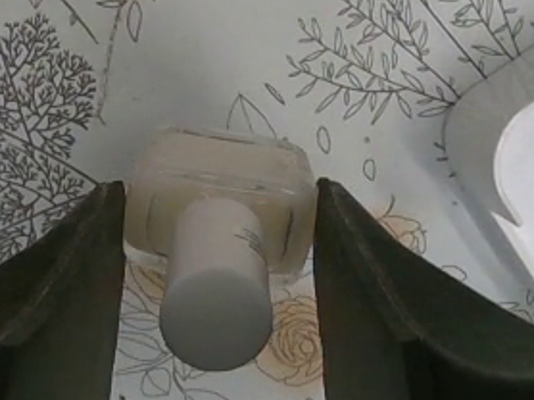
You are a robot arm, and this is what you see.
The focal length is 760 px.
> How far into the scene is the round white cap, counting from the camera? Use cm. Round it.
~10 centimeters
